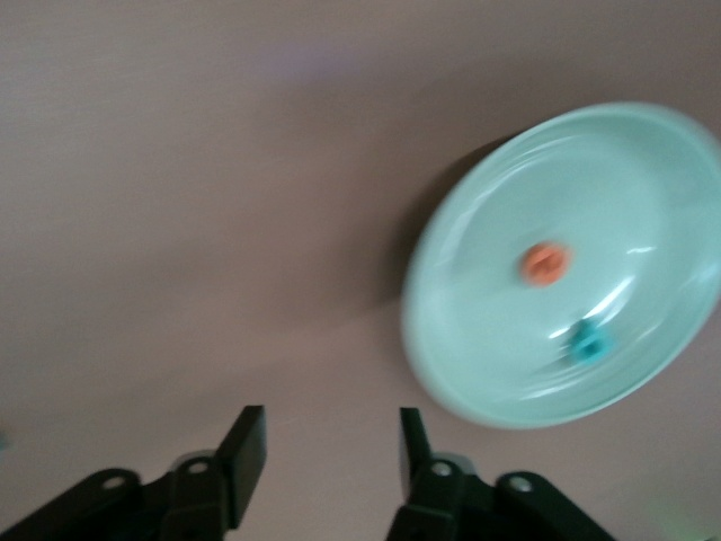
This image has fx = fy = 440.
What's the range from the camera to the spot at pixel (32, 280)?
approx. 22.1 centimeters

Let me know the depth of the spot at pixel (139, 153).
approx. 20.5 centimeters

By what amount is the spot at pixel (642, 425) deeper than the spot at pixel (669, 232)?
approx. 8.0 centimeters

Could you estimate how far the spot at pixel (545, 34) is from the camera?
approx. 21.2 centimeters

